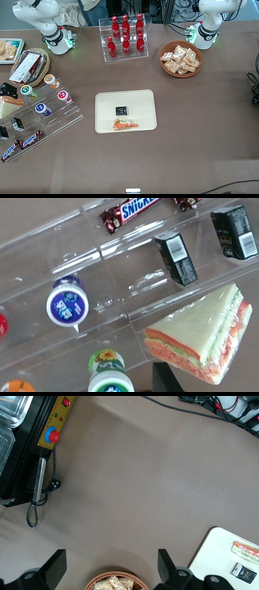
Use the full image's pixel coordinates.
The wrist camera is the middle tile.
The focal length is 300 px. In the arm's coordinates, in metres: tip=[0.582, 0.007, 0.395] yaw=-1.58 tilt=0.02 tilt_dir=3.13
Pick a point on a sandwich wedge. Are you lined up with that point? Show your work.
Sandwich wedge: pixel (200, 336)
Going straight down, the gripper lands at: (83, 260)
Offset right in the image: about 0.136 m
Offset up in the image: about -0.060 m
Image right, in the arm's axes = (cos(yaw), sin(yaw)) = (cos(-1.58), sin(-1.58)) = (-0.009, -1.000)
Image up, in the arm's axes = (-sin(yaw), cos(yaw)) = (1.000, -0.009)
Move = offset right * image right + offset up * image up = 0.136 * (-0.009, -1.000) + (-0.060) * (1.000, -0.009) = (-0.061, -0.135) m
New position = tip + move = (0.582, 0.007) + (-0.061, -0.135) = (0.521, -0.128) m
Distance to move = sqrt((-0.061)^2 + (-0.135)^2) = 0.148 m
Lined up (within 0.02 m)? 0.148 >= 0.02, so no
